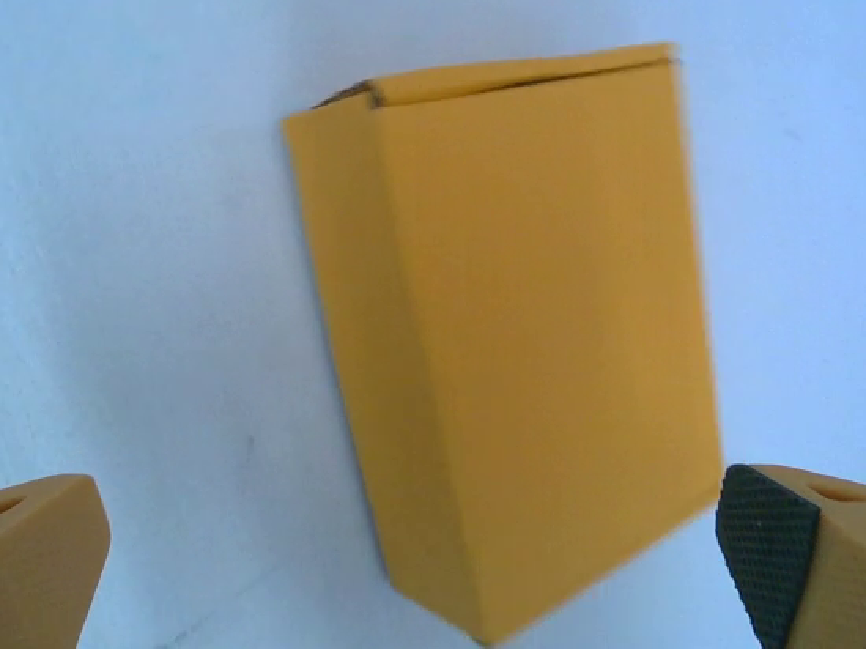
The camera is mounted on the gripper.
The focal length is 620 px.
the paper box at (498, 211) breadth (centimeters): 10.9
